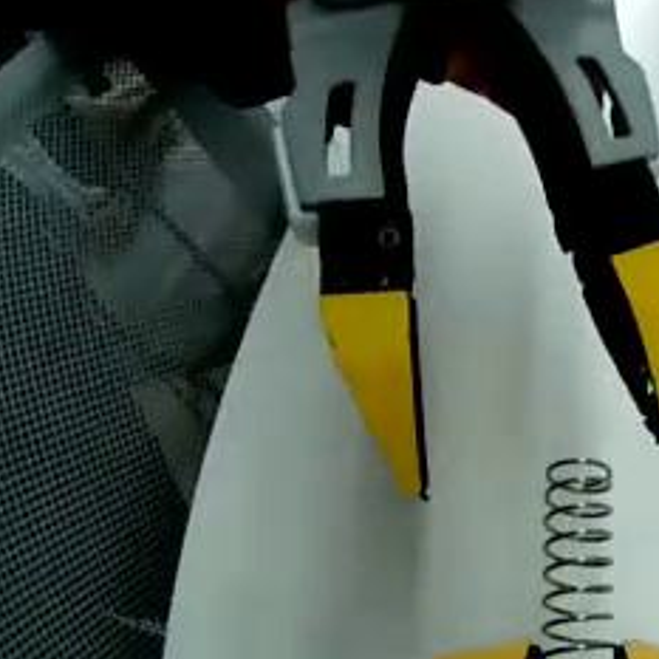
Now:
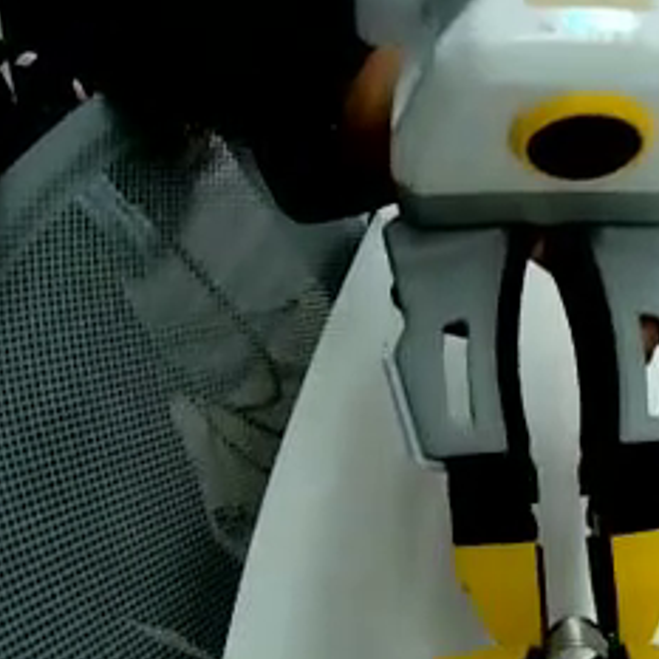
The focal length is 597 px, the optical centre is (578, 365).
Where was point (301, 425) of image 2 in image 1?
[251, 381]
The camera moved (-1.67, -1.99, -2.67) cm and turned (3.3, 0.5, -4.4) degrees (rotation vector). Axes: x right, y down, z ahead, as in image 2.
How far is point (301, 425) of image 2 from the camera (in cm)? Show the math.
Match in image 1: (251, 381)
Lens distortion: too large to triangulate
Depth by eye ≈ 27.0 cm
